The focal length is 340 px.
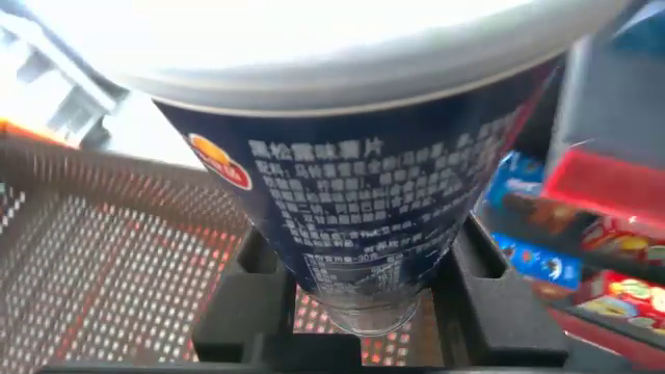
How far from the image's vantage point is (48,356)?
332 millimetres

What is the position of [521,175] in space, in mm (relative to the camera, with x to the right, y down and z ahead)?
(321, -28, 574)

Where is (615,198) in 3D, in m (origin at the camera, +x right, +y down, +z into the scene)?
(0.195, 0.005, 0.231)

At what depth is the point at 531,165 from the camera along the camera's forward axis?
1.888 feet

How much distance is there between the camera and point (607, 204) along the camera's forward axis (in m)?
0.232

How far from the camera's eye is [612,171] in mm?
235

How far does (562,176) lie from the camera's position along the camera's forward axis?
0.243 meters

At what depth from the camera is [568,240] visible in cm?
54.1

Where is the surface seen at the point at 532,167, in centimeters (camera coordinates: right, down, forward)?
(34.1, -4.0, 57.4)

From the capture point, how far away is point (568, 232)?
54.6 centimetres

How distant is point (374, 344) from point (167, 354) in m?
0.197

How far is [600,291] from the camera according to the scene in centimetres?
48.5

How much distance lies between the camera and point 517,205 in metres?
0.575
